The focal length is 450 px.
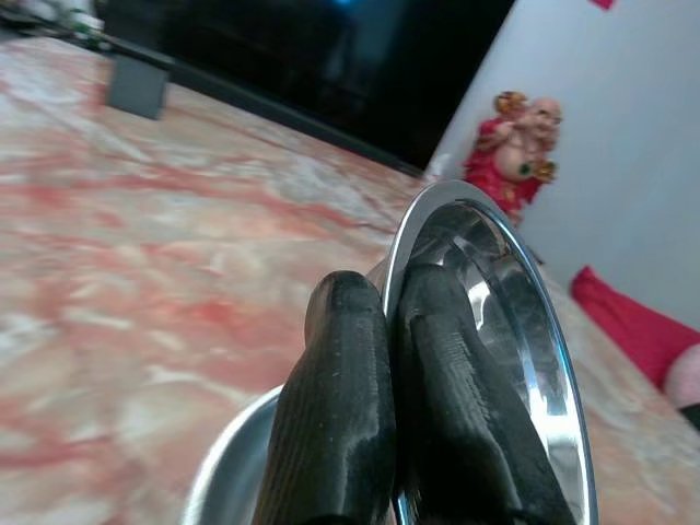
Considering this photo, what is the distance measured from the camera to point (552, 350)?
0.188m

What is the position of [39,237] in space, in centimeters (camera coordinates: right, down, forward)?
(-21.9, -1.6, 30.4)

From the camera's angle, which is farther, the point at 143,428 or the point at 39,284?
the point at 39,284

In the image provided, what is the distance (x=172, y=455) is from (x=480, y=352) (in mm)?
199

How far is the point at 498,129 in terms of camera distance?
1424 mm

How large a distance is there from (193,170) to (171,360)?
0.299 metres

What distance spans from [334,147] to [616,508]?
0.717 meters

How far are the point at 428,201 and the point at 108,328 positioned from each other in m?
0.229

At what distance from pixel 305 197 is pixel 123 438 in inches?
15.80

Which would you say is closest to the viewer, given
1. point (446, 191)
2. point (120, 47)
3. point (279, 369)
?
point (446, 191)

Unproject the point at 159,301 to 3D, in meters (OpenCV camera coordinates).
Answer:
(-0.134, 0.028, 0.301)

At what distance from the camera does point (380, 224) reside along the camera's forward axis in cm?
60.1

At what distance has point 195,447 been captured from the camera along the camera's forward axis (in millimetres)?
223

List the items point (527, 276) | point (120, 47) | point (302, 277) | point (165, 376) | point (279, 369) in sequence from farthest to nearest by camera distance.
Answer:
point (120, 47)
point (302, 277)
point (279, 369)
point (165, 376)
point (527, 276)

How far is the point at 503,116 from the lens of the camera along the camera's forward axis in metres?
1.464

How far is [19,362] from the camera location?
0.222 metres

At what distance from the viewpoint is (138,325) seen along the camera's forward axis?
276mm

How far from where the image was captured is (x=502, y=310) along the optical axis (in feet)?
0.617

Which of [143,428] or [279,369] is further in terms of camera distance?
[279,369]

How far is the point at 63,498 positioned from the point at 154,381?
0.237 feet

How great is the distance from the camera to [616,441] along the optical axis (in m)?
0.404

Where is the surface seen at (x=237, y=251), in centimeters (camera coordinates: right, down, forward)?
(-10.5, -0.9, 39.7)

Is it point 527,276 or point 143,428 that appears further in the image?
point 143,428
